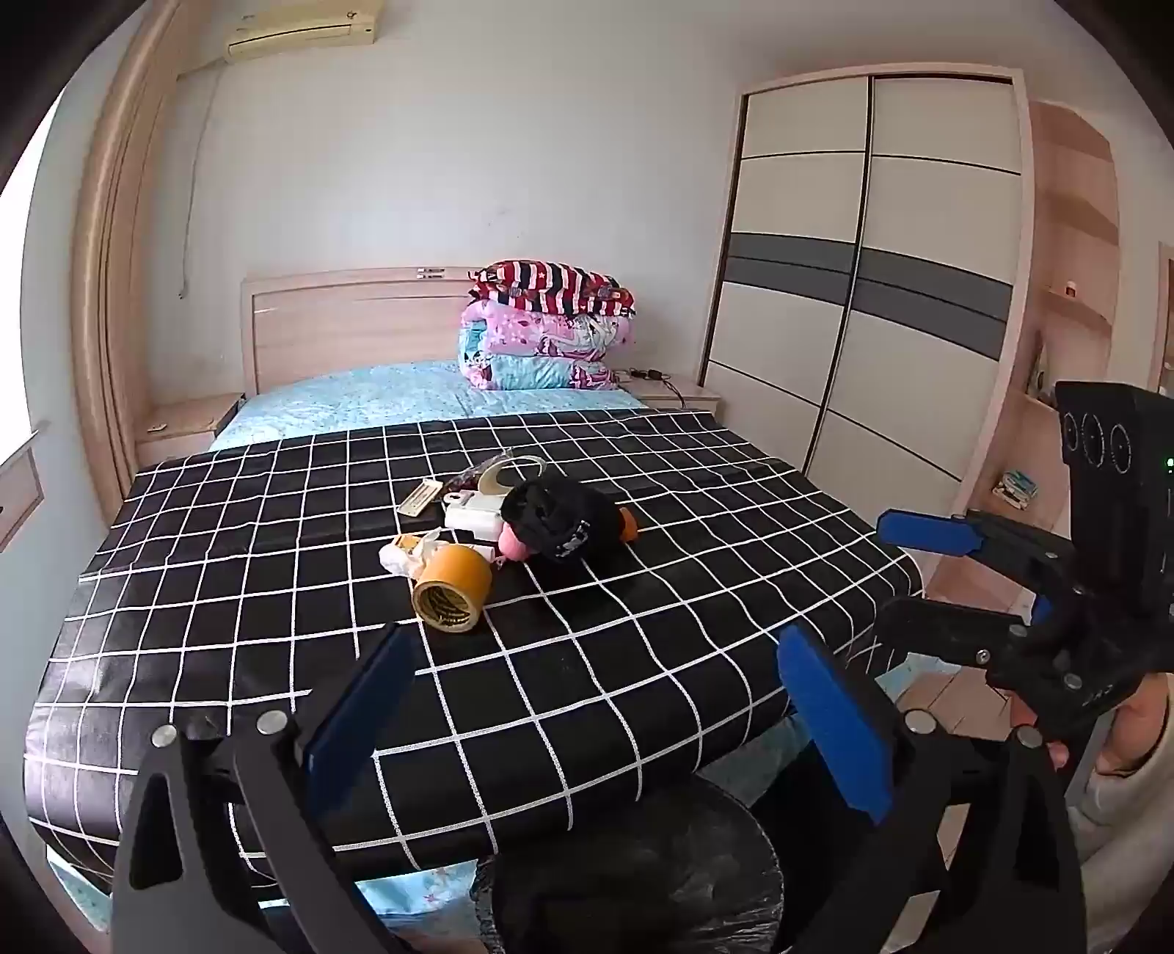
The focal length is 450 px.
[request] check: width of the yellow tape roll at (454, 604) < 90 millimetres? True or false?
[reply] True
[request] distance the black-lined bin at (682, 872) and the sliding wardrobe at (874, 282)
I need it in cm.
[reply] My estimate is 207.2 centimetres.
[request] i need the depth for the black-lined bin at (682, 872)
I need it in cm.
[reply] That's 30.8 centimetres.
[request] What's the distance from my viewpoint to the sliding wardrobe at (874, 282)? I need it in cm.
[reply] Somewhere near 150.0 centimetres.
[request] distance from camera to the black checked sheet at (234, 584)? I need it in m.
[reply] Depth: 0.273 metres.
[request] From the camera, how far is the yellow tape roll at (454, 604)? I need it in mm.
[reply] It's about 301 millimetres away.
